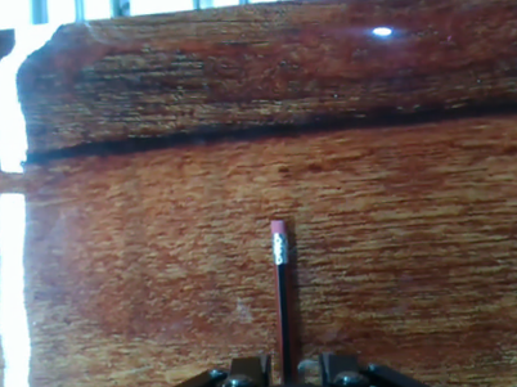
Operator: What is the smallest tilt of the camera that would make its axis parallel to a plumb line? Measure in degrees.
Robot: 8
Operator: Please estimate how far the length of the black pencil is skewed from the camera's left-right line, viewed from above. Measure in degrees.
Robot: 87
